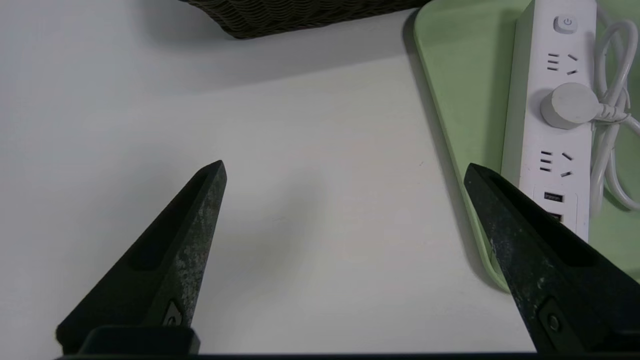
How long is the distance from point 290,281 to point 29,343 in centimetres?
20.8

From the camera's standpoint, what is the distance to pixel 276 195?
0.268 metres

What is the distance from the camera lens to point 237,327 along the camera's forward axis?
0.794 ft

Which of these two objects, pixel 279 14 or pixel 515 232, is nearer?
pixel 515 232

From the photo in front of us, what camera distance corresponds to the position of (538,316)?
0.271ft

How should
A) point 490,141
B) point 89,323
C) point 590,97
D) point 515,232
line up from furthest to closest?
point 490,141
point 590,97
point 515,232
point 89,323

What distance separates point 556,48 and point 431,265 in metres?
0.198

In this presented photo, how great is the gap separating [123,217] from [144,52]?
6.44 inches

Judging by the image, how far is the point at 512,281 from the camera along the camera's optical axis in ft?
0.311

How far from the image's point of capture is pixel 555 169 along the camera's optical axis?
22.7 centimetres

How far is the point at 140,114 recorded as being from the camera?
0.295 m

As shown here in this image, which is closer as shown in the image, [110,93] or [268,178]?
[268,178]

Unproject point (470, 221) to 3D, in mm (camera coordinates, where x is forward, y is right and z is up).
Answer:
(247, 116, -30)

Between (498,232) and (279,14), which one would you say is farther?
(279,14)

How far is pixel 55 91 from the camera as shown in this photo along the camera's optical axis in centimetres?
30.8

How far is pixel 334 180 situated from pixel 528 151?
0.478 ft

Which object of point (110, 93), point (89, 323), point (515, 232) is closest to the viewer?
point (89, 323)

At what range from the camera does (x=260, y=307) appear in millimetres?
245

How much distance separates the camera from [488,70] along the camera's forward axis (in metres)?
0.286

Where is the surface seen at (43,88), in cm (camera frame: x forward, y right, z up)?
(31.0, -26.8, 9.1)

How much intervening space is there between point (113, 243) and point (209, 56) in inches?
7.41

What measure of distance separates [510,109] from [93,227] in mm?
363

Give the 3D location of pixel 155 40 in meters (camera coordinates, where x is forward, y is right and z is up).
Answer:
(0.318, -0.163, 0.141)
